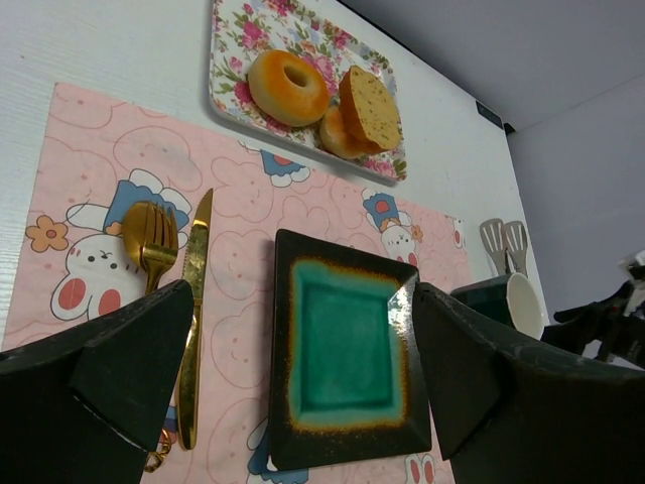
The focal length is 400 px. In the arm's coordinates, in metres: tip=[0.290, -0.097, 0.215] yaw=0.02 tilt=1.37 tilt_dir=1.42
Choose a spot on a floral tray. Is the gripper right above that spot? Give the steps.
Floral tray: pixel (249, 27)
Spot straight below the gripper: (135, 353)
Gap right in the image ≈ 0.051 m
Gap up in the image ≈ 0.371 m
Image right, in the arm's axes = (cos(yaw), sin(yaw)) = (cos(0.02), sin(0.02)) = (1.000, 0.020)
Image up, in the arm's axes = (-sin(yaw), cos(yaw)) = (-0.020, 1.000)
Move = gap right × image right + gap up × image up = 0.051 × (1.000, 0.020) + 0.371 × (-0.020, 1.000) = (0.044, 0.372) m
Target = tip + move = (0.290, -0.097) + (0.044, 0.372) = (0.334, 0.275) m
Distance to move = √(0.044² + 0.372²) = 0.375 m
Lined up (within 0.02 m)? 0.375 ≥ 0.02, so no
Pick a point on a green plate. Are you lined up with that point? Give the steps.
Green plate: pixel (348, 388)
Spot straight below the gripper: (135, 353)
Gap right in the image ≈ 0.204 m
Gap up in the image ≈ -0.015 m
Image right, in the arm's axes = (cos(yaw), sin(yaw)) = (cos(0.02), sin(0.02)) = (1.000, 0.020)
Image up, in the arm's axes = (-sin(yaw), cos(yaw)) = (-0.020, 1.000)
Move = gap right × image right + gap up × image up = 0.204 × (1.000, 0.020) + (-0.015) × (-0.020, 1.000) = (0.204, -0.011) m
Target = tip + move = (0.290, -0.097) + (0.204, -0.011) = (0.494, -0.108) m
Distance to move = √(0.204² + (-0.011)²) = 0.204 m
Lined up (within 0.02 m)? 0.204 ≥ 0.02, so no
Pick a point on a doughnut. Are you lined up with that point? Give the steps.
Doughnut: pixel (287, 88)
Spot straight below the gripper: (135, 353)
Gap right in the image ≈ 0.086 m
Gap up in the image ≈ 0.273 m
Image right, in the arm's axes = (cos(yaw), sin(yaw)) = (cos(0.02), sin(0.02)) = (1.000, 0.020)
Image up, in the arm's axes = (-sin(yaw), cos(yaw)) = (-0.020, 1.000)
Move = gap right × image right + gap up × image up = 0.086 × (1.000, 0.020) + 0.273 × (-0.020, 1.000) = (0.081, 0.275) m
Target = tip + move = (0.290, -0.097) + (0.081, 0.275) = (0.371, 0.178) m
Distance to move = √(0.081² + 0.275²) = 0.287 m
Lined up (within 0.02 m)? 0.287 ≥ 0.02, so no
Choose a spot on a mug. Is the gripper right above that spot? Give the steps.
Mug: pixel (505, 297)
Spot straight below the gripper: (135, 353)
Gap right in the image ≈ 0.352 m
Gap up in the image ≈ 0.083 m
Image right, in the arm's axes = (cos(yaw), sin(yaw)) = (cos(0.02), sin(0.02)) = (1.000, 0.020)
Image up, in the arm's axes = (-sin(yaw), cos(yaw)) = (-0.020, 1.000)
Move = gap right × image right + gap up × image up = 0.352 × (1.000, 0.020) + 0.083 × (-0.020, 1.000) = (0.350, 0.090) m
Target = tip + move = (0.290, -0.097) + (0.350, 0.090) = (0.640, -0.007) m
Distance to move = √(0.350² + 0.090²) = 0.361 m
Lined up (within 0.02 m)? 0.361 ≥ 0.02, so no
